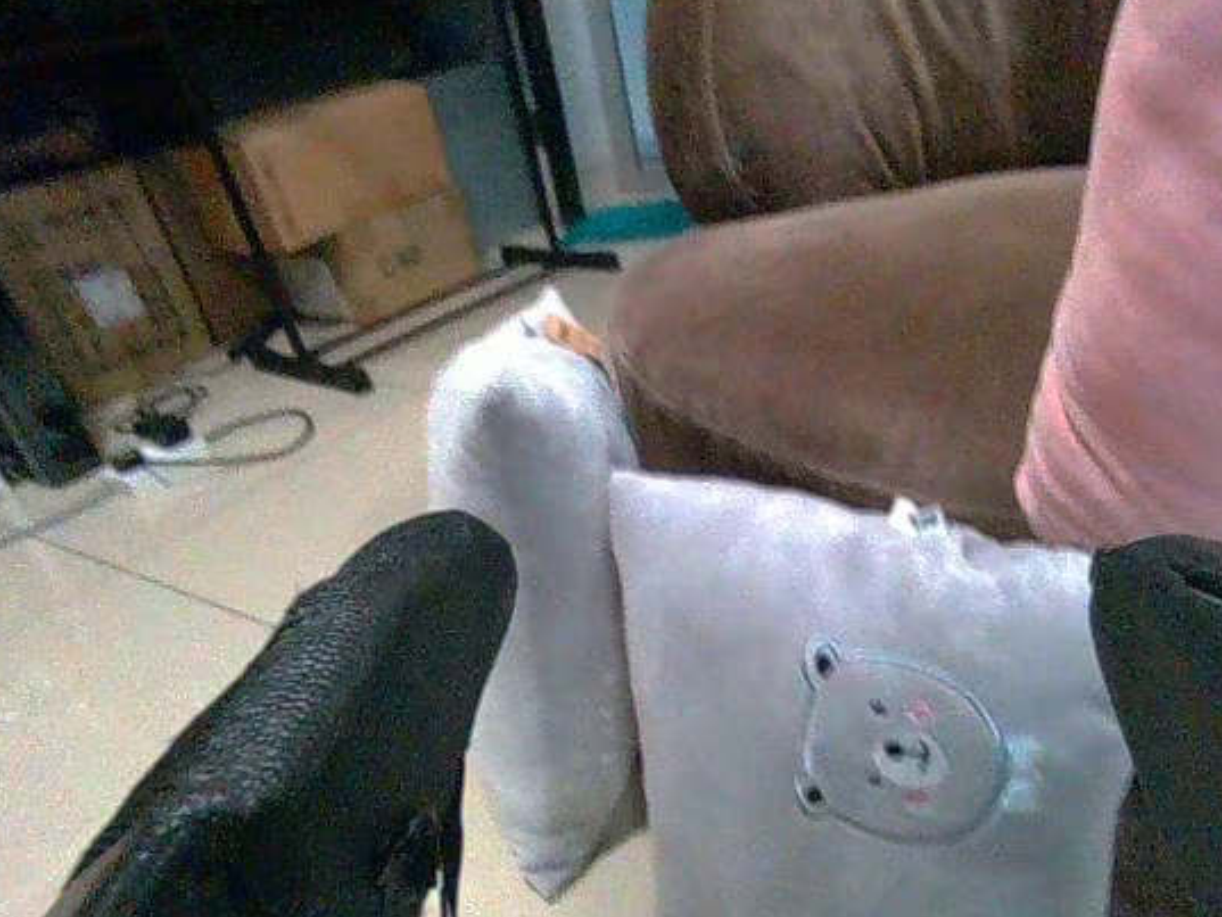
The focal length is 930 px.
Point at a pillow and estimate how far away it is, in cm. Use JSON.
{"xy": [529, 440], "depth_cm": 56.0}
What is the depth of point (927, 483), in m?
0.445
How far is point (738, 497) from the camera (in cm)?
45.4
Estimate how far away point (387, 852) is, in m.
0.069
